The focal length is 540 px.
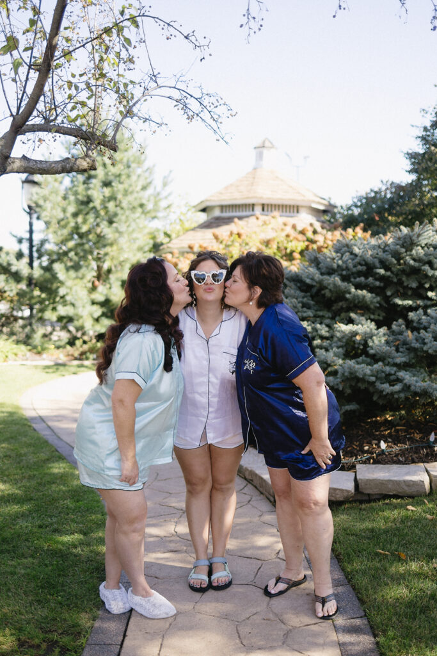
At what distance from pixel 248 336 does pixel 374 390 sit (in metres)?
2.26

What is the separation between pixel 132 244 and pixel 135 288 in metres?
13.1

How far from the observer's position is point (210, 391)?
305 cm

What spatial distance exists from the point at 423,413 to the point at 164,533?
2690 millimetres

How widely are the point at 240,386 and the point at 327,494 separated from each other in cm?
72

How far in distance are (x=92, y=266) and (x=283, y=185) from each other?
8.06 metres

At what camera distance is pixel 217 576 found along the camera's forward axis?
3.19 metres

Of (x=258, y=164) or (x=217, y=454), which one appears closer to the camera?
(x=217, y=454)

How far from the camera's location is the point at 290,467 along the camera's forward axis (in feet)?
9.36

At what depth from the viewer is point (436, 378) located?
481 centimetres

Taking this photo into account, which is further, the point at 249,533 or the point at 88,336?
the point at 88,336

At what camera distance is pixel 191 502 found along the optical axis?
3.23 m

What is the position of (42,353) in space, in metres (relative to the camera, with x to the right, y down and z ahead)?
(-4.79, 0.69, 14.76)

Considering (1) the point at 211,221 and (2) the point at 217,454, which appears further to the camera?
(1) the point at 211,221

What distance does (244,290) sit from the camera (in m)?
2.88

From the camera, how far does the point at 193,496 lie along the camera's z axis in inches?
127

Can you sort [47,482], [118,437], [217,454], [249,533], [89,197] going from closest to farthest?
[118,437], [217,454], [249,533], [47,482], [89,197]

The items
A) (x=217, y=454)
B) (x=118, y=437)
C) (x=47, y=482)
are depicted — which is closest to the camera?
(x=118, y=437)

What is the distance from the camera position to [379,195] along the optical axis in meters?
12.6

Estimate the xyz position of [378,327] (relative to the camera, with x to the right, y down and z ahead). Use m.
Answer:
(1.64, 0.00, 5.55)

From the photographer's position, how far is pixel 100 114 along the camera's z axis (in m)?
4.61

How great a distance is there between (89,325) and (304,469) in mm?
12308

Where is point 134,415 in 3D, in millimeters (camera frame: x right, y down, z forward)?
(-404, 421, 2613)
